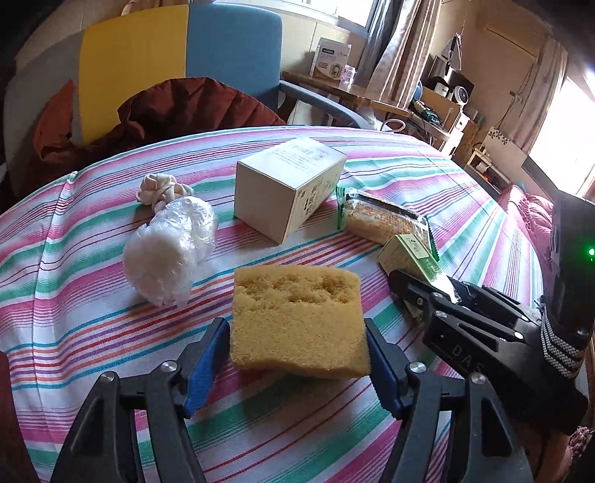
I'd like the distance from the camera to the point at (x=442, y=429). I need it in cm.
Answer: 9.7 centimeters
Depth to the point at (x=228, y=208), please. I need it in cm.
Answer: 18.6 centimeters
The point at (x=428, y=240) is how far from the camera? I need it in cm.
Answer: 19.0 centimeters
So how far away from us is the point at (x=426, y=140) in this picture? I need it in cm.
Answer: 136.3 centimeters
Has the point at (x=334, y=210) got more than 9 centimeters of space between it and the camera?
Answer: yes
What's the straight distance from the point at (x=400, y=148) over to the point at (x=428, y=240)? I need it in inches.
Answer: 13.2 inches
